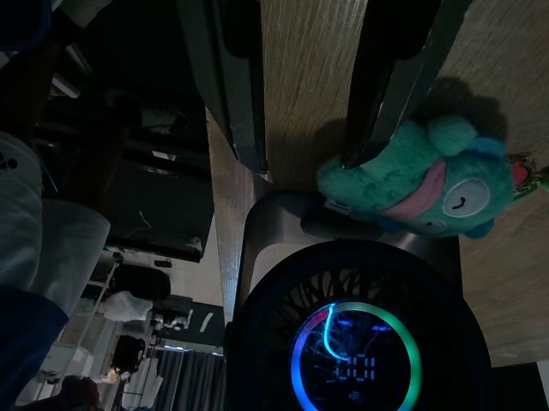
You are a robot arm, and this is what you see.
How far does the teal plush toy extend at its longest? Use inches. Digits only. 4.0
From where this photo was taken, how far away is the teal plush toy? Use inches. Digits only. 7.0
